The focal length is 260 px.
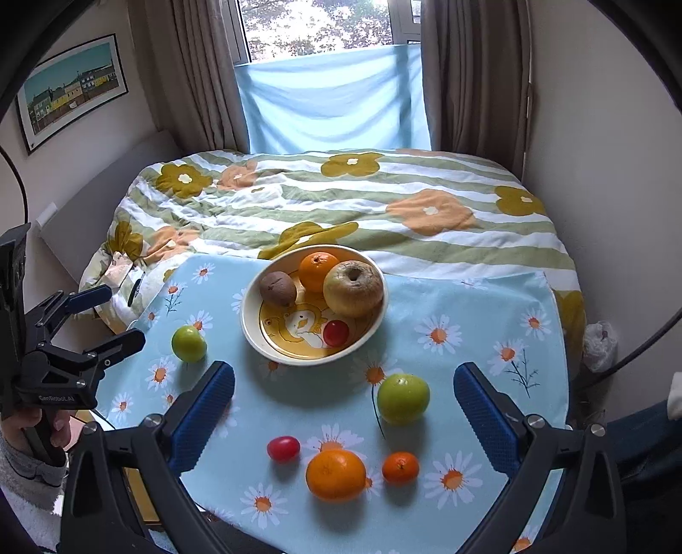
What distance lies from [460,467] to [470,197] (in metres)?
0.872

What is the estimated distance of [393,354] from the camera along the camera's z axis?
307 mm

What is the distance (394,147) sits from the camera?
1361mm

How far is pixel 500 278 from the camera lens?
37.5 cm

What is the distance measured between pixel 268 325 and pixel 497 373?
1.000 ft

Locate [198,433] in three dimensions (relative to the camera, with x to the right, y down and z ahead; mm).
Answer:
(-51, 50, 72)

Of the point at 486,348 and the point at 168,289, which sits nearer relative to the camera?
the point at 486,348

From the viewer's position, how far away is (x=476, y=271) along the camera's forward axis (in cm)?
59.7

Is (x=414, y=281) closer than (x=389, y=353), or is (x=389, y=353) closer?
(x=389, y=353)

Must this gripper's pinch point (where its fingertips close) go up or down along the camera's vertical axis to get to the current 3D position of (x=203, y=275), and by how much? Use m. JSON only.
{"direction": "up", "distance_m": 0.066}

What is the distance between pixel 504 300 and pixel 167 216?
124.5 centimetres

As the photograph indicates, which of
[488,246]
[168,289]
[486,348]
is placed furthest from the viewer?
[488,246]

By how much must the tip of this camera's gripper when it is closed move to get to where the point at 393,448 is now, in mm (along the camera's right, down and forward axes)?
(52, 127, 105)

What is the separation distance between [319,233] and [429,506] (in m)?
0.683

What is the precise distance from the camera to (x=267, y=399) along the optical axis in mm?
287

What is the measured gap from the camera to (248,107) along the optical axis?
49.31 inches

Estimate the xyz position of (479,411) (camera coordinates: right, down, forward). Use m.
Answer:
(0.052, 0.046, 0.082)

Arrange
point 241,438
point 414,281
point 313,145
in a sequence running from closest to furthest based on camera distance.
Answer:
point 241,438, point 414,281, point 313,145

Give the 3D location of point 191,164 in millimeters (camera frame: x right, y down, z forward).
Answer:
(-835, -702, 1148)

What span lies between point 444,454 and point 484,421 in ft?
0.643

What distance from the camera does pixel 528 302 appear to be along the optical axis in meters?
0.321

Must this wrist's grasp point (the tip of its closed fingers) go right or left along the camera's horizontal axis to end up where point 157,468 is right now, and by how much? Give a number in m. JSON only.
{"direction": "left", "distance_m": 0.049}

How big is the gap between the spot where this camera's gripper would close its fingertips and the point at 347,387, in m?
0.175

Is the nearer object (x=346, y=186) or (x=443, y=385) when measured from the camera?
(x=443, y=385)

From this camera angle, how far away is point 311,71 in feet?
3.523

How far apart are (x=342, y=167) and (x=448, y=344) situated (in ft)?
3.089

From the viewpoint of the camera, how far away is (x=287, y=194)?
3.120ft
